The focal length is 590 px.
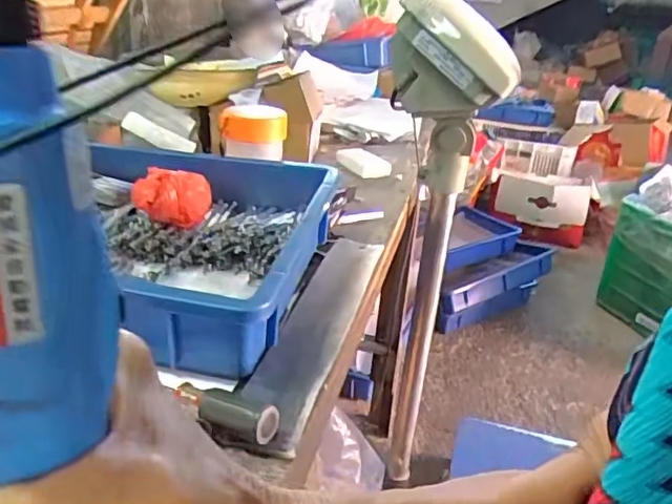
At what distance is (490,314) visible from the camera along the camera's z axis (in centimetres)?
194.2

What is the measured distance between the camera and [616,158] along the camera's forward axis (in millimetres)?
2669

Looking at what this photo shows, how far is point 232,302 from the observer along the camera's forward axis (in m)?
0.39

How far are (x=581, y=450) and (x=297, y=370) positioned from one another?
0.757 ft

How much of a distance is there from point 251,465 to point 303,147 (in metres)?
0.77

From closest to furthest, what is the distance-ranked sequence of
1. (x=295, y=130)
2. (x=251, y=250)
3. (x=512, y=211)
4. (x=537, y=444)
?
(x=251, y=250) < (x=295, y=130) < (x=537, y=444) < (x=512, y=211)

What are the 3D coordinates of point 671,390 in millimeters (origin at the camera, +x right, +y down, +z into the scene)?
(109, 45, 192)

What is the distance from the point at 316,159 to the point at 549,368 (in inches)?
40.07

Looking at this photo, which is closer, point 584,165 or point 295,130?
point 295,130

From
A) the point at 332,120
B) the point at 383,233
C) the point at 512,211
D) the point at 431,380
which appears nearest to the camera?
the point at 383,233

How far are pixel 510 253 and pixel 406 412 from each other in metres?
1.18

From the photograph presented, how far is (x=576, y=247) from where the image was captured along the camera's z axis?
103.54 inches

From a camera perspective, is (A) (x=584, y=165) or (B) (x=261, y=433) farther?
(A) (x=584, y=165)

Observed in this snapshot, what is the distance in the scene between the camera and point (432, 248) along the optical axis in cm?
93.8

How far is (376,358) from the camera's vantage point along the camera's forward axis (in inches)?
52.76

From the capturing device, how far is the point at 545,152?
268.4 cm

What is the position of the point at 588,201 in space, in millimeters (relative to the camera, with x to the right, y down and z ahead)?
(1086, -219, 2544)

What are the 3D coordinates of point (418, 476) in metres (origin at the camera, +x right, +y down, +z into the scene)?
(0.174, 0.474, 1.250)

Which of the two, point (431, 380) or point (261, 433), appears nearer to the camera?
point (261, 433)

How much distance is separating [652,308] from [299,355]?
1.77m

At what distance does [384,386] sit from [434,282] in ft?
1.51

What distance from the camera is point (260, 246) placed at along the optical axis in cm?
57.7

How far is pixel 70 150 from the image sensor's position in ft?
0.35
